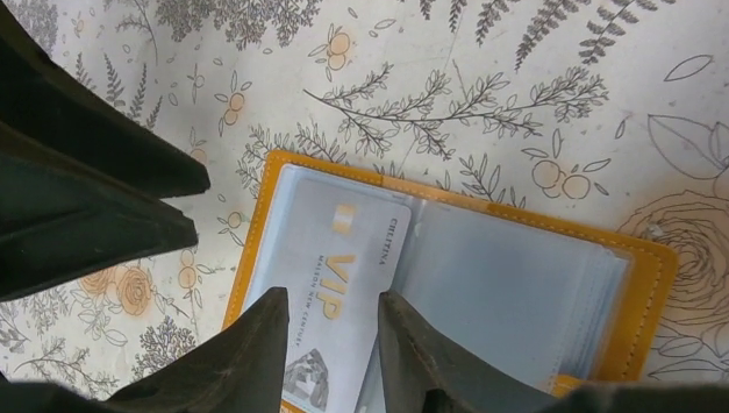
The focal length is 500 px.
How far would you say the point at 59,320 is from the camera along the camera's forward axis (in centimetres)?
29.9

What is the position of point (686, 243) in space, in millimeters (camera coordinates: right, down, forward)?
(94, 11, 151)

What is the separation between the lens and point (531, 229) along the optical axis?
171 mm

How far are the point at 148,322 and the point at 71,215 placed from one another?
108 mm

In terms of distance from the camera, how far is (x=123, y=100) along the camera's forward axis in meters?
0.293

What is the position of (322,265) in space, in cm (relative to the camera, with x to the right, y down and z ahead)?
(-1.7, 2.4, 20.1)

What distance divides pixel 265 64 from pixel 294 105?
1.15 inches

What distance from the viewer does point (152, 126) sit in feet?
0.908

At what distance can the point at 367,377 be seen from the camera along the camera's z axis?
187mm

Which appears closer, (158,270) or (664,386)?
(664,386)

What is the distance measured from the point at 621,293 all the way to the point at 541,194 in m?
0.040

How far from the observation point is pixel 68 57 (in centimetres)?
33.0

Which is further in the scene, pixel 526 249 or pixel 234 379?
pixel 526 249

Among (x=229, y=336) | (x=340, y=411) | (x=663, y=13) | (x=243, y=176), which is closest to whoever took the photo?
(x=229, y=336)

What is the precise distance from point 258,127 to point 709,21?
17.3 centimetres

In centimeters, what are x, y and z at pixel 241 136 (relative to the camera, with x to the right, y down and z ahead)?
(-6.0, -3.4, 24.3)

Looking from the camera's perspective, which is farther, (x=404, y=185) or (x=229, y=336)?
(x=404, y=185)

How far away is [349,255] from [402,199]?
0.099 ft

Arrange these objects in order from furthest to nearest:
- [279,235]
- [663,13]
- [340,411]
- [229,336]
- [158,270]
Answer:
[158,270] → [279,235] → [340,411] → [663,13] → [229,336]

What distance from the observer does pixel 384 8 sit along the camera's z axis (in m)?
0.213

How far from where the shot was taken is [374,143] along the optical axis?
20.6cm

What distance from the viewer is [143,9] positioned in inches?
11.59

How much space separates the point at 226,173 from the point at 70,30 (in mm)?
187
